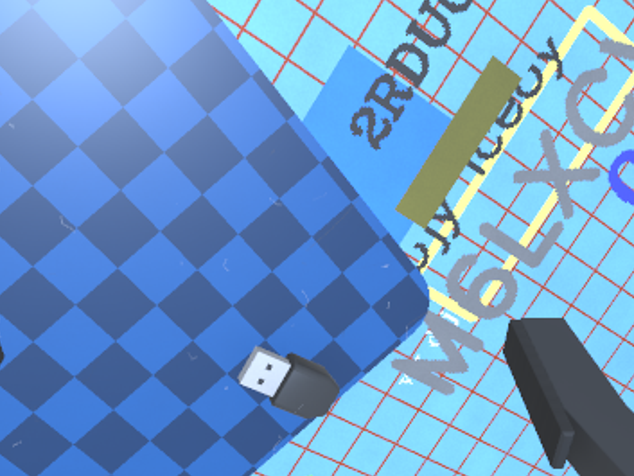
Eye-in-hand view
Centering the tool tip on the USB stick calls for a sideways translation of 0.8 cm right.
The forward offset of the USB stick from the gripper's fingertips along the approach axis is 4.0 cm.
Along where the gripper points, the separation between its tips and pixel (433, 356) is 6.2 cm.
The horizontal and vertical correction to target pixel (433, 356) is 5.7 cm right and 6.1 cm down.
In end-effector coordinates, the vertical delta from the gripper's pointing axis to the USB stick is 5.2 cm down.
